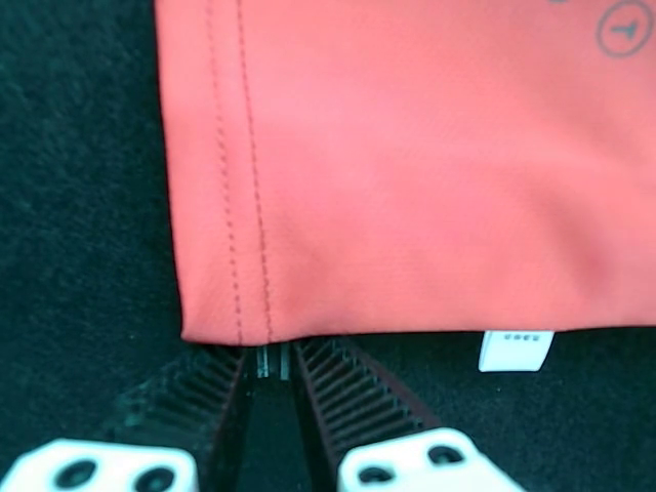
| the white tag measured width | 1.7 centimetres. |
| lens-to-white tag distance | 11.8 centimetres. |
